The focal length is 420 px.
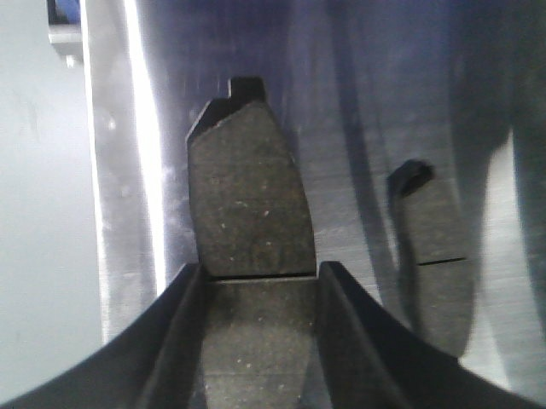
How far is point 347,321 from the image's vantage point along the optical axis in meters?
0.095

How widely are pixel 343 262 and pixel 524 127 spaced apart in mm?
149

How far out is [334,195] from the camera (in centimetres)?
26.4

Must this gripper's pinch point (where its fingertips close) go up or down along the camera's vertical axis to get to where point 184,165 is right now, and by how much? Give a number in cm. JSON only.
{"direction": "up", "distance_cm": 4.4}

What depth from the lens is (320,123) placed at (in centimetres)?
27.1

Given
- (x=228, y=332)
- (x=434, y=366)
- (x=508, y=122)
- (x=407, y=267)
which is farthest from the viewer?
(x=508, y=122)

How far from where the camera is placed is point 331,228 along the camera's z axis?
0.857 ft

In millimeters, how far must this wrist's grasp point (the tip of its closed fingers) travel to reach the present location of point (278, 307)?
12

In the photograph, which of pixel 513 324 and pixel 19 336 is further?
pixel 19 336

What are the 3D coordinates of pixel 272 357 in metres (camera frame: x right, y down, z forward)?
(0.003, 0.052, 0.131)

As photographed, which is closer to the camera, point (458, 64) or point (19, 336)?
point (458, 64)

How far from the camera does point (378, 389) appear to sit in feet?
0.251

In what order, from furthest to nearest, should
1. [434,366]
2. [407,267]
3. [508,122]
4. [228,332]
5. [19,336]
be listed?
[19,336] > [508,122] > [407,267] > [228,332] > [434,366]

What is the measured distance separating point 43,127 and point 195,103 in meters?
0.811

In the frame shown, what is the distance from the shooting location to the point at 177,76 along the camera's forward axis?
272 millimetres

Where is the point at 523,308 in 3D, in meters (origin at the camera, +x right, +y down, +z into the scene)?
(0.160, 0.074, 0.261)

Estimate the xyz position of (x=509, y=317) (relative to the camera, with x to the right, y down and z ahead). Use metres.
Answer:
(0.150, 0.079, 0.259)

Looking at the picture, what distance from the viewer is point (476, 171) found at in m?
0.271

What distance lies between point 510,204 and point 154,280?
0.741 ft

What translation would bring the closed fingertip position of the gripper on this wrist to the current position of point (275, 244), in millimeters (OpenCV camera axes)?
(4, -13, 12)

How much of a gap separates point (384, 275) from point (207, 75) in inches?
6.63

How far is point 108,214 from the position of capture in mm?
256

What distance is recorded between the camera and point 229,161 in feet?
0.439

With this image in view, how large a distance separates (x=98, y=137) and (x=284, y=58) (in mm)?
129

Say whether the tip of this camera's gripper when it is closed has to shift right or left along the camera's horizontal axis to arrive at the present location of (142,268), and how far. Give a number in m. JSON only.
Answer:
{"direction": "left", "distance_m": 0.071}

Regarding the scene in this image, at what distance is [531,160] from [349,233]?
12.9cm

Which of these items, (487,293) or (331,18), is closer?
(487,293)
